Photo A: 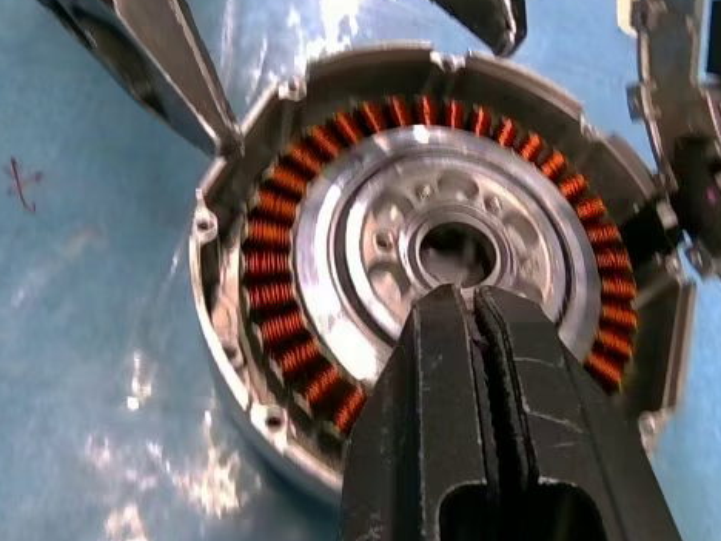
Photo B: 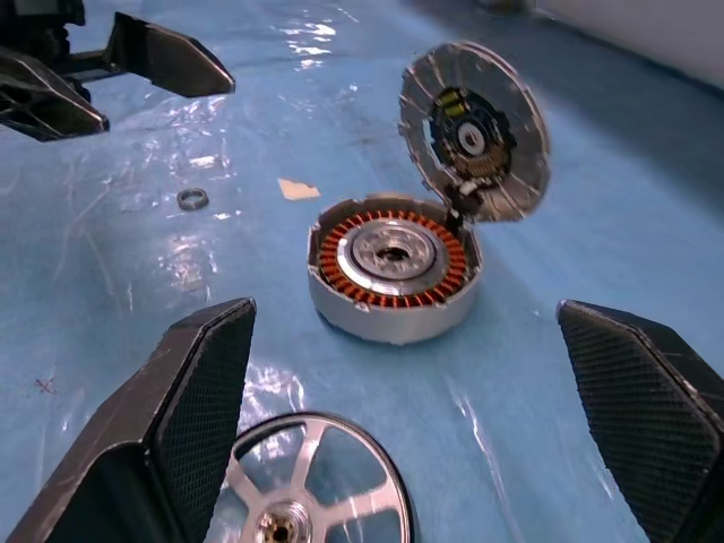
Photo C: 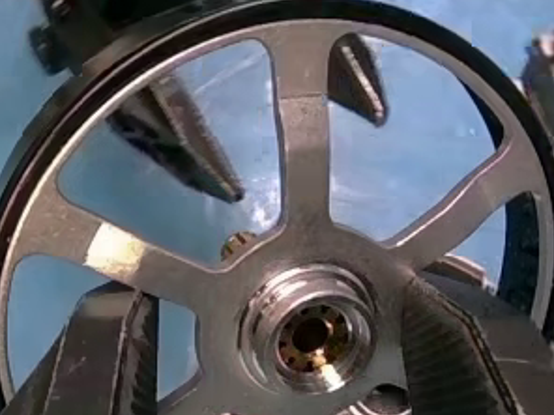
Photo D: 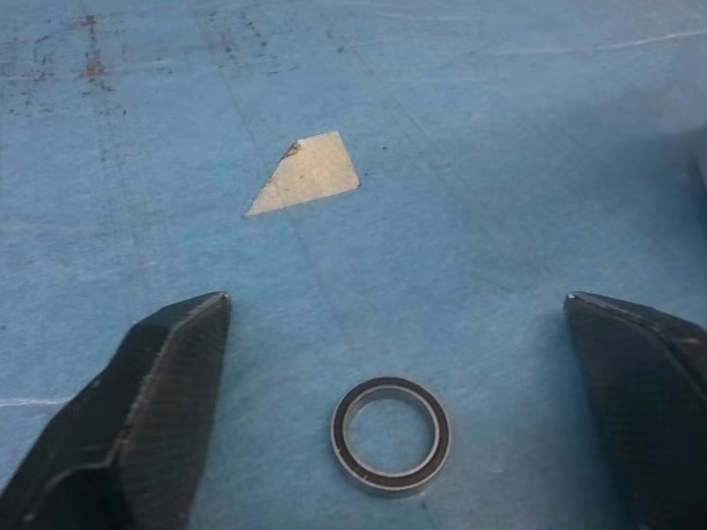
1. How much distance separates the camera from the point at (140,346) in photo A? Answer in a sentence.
The z-distance from the camera to the point at (140,346) in photo A is 12.7 centimeters.
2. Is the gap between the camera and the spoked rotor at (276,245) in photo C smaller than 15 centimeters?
yes
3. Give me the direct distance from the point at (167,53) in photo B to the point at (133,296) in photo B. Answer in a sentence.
The distance separating the point at (167,53) in photo B and the point at (133,296) in photo B is roughly 13.1 centimeters.
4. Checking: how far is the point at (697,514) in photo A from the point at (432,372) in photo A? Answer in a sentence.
The point at (697,514) in photo A and the point at (432,372) in photo A sit about 10.6 centimeters from each other.
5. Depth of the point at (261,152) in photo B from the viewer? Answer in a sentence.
From where the picture was taken, the point at (261,152) in photo B is about 36.0 centimeters away.
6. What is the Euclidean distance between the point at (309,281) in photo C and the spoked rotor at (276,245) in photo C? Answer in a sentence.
The 3D distance between the point at (309,281) in photo C and the spoked rotor at (276,245) in photo C comes to 0.6 centimeters.
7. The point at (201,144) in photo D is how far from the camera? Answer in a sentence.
In camera coordinates, the point at (201,144) in photo D has a depth of 14.6 centimeters.
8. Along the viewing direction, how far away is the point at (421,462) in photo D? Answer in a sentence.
The camera's distance to the point at (421,462) in photo D comes out to 8.9 centimeters.
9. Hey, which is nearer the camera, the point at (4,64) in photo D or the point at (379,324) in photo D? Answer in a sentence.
In the depth comparison of the point at (4,64) in photo D and the point at (379,324) in photo D, the closer one is the point at (379,324) in photo D.
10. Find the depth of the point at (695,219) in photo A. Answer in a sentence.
In camera coordinates, the point at (695,219) in photo A has a depth of 11.1 centimeters.
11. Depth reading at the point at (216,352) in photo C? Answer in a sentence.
Along the camera's viewing axis, the point at (216,352) in photo C is 9.7 centimeters out.
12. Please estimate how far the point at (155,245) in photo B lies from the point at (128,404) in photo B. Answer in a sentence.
The vector from the point at (155,245) in photo B to the point at (128,404) in photo B has a length of 23.9 centimeters.
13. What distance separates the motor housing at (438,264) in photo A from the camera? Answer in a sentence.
From the lens, the motor housing at (438,264) in photo A is about 11.9 centimeters away.
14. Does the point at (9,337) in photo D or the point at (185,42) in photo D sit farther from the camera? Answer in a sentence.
Of the point at (9,337) in photo D and the point at (185,42) in photo D, the more distant from the viewpoint is the point at (185,42) in photo D.
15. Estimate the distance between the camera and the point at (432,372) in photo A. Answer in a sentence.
The camera is separated from the point at (432,372) in photo A by 6.9 centimeters.
